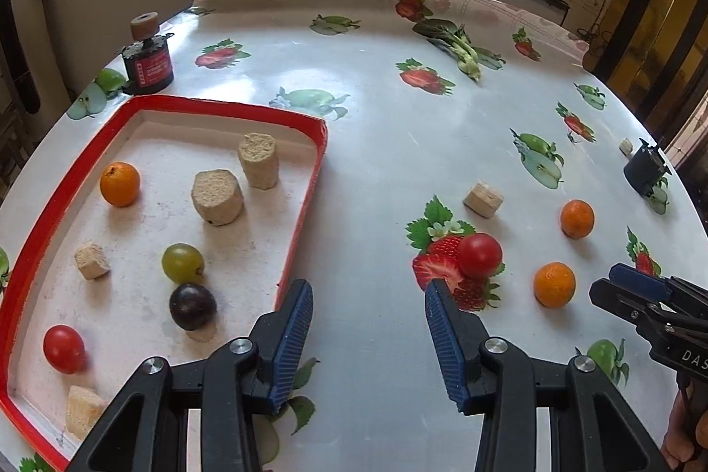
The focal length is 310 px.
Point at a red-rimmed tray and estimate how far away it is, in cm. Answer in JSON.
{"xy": [172, 138], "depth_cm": 23.6}
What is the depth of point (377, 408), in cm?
14.7
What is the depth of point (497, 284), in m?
0.21
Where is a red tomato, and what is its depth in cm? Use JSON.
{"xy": [479, 250], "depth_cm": 19.4}
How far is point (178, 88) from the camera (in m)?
0.29
